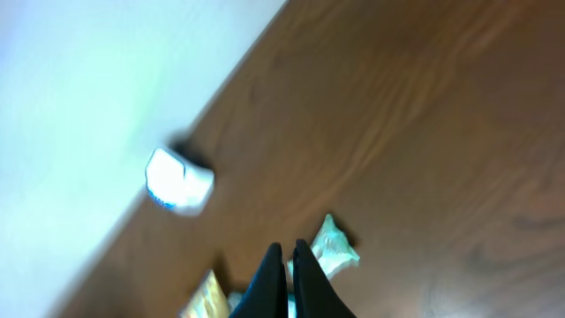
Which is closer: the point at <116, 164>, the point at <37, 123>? It's the point at <37, 123>.
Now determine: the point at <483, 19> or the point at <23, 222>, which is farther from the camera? The point at <23, 222> is farther.
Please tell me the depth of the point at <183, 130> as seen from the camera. Maybe 64.1 centimeters.
